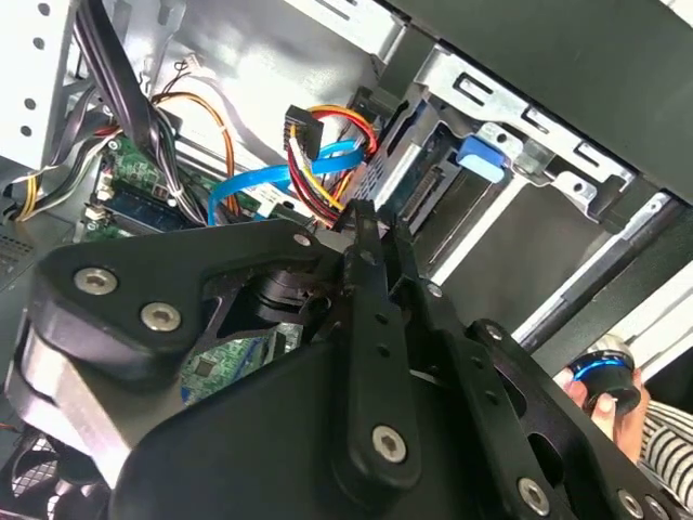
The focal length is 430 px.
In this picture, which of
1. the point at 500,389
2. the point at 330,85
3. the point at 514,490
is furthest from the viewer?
the point at 330,85

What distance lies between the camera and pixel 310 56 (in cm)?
27.8

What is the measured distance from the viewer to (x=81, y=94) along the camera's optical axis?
0.21 meters

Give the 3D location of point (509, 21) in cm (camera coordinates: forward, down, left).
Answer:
(11.4, -6.3, -4.4)

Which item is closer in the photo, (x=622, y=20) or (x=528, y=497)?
(x=528, y=497)

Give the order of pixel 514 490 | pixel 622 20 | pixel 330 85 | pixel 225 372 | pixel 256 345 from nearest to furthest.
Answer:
pixel 514 490 → pixel 622 20 → pixel 330 85 → pixel 256 345 → pixel 225 372

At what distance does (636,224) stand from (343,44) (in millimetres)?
203

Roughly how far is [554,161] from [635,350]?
356 mm

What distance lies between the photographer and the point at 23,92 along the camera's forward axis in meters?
0.14

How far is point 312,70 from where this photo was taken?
282 mm

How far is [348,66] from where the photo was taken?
0.28 metres

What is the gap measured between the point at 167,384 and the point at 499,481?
0.05 meters

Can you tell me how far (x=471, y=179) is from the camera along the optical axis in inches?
6.32

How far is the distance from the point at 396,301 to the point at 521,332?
7.9 centimetres

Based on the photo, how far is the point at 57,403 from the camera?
0.07 metres

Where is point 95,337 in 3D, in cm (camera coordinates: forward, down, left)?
(6.3, 1.2, 3.7)

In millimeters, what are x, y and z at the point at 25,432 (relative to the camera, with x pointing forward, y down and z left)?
(328, 135, 246)

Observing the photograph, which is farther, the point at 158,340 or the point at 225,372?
the point at 225,372

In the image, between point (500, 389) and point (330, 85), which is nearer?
point (500, 389)

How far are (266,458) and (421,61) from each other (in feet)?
0.36

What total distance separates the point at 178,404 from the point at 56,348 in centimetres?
2.0

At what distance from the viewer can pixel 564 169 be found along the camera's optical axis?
15.1 cm

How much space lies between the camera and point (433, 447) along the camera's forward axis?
7.5 cm
